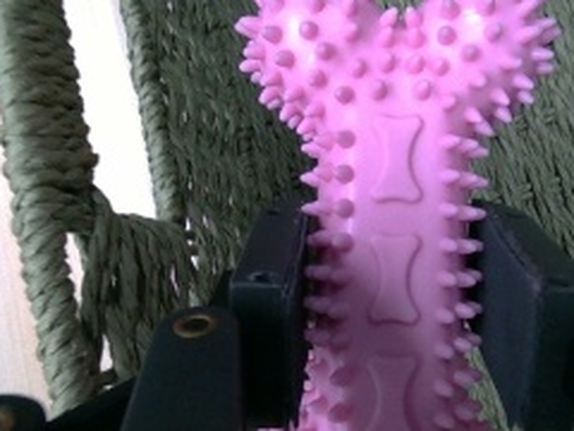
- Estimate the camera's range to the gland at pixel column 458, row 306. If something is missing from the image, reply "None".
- None
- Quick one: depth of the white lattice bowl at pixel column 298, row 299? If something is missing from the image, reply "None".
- None
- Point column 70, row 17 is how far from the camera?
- around 9 inches
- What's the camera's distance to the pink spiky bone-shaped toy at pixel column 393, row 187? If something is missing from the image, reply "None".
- around 3 inches
